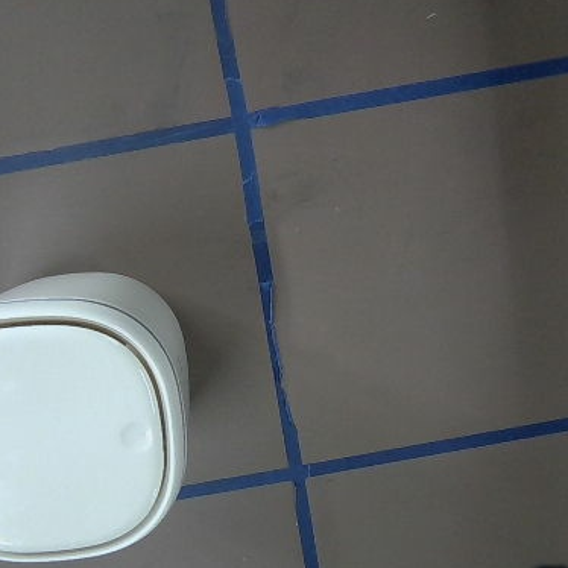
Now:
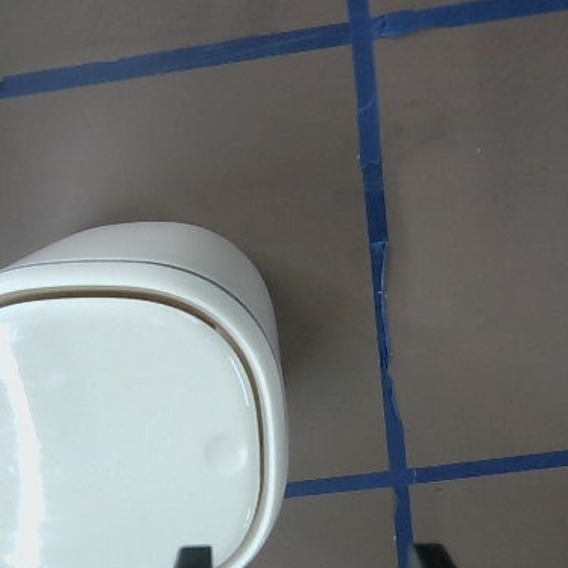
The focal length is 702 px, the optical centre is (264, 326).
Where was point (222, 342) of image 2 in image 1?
[131, 355]
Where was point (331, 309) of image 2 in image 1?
[233, 336]
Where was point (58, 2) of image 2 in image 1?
[6, 107]
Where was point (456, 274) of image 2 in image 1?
[328, 305]
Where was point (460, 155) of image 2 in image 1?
[324, 213]
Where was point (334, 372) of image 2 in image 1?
[238, 388]
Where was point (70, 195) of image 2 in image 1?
[19, 254]
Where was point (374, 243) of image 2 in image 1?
[263, 283]
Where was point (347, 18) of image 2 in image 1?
[229, 114]
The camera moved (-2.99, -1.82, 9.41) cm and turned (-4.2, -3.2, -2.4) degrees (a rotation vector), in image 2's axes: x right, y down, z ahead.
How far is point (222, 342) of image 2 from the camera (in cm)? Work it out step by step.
In image 1: (131, 355)
Lens distortion: small
With the camera's turn undone = (131, 355) rotated by (4.2, 3.2, 2.4) degrees = (171, 299)
Shift in x = 171 − 222 = -51 px
Pixels from centre = 171 − 264 = -93 px
Depth = (focal length × move right − pixels from centre × move ahead) / shift = (702 × (-2.99) − (-93) × 9.41) / (-51) = (-2098.98 − (-875.13)) / (-51) = -1223.85 / (-51) = 24.0 cm
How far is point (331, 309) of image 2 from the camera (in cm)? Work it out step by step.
In image 1: (233, 336)
Lens distortion: small
With the camera's turn undone = (233, 336) rotated by (4.2, 3.2, 2.4) degrees = (273, 284)
Shift in x = 273 − 331 = -58 px
Pixels from centre = 273 − 264 = 9 px
Depth = (focal length × move right − pixels from centre × move ahead) / shift = (702 × (-2.99) − 9 × 9.41) / (-58) = (-2098.98 − 84.69) / (-58) = -2183.67 / (-58) = 37.6 cm
